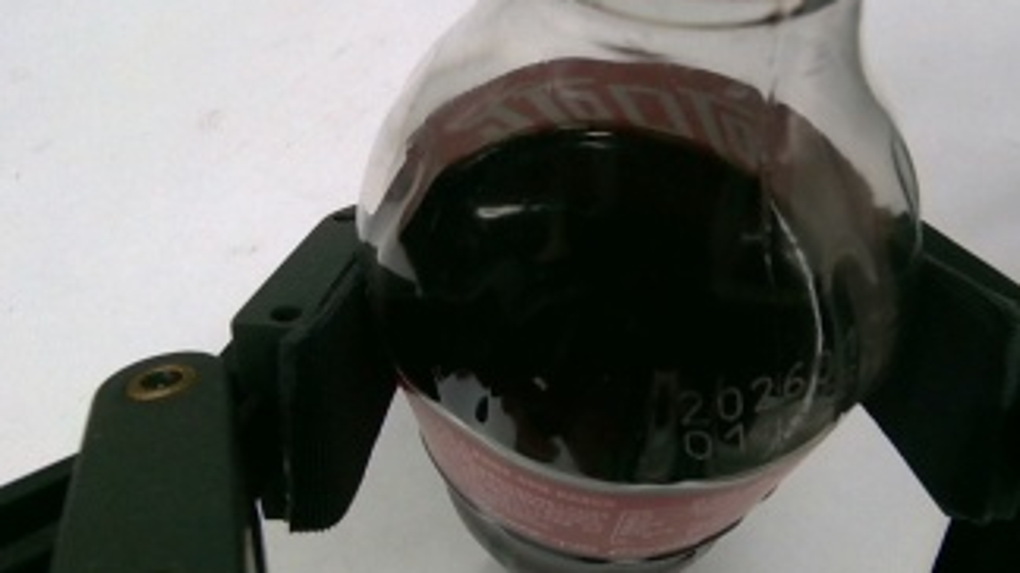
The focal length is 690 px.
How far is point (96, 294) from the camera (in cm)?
21.5
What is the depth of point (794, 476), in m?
0.196
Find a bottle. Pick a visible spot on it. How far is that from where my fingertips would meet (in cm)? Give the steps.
Where the fingertips would meet: pixel (627, 251), depth ≈ 11.2 cm
Bottle: pixel (637, 206), depth ≈ 6.4 cm
Ahead = object depth - fingertip depth = 6.4 - 11.2 = -4.8 cm
Right of the fingertips ≈ -0.3 cm
Down from the fingertips ≈ -0.5 cm
Total distance = √(ahead² + right² + down²) = √((-4.8)² + (-0.3)² + (-0.5)²) = 4.8 cm
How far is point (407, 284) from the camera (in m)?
0.076
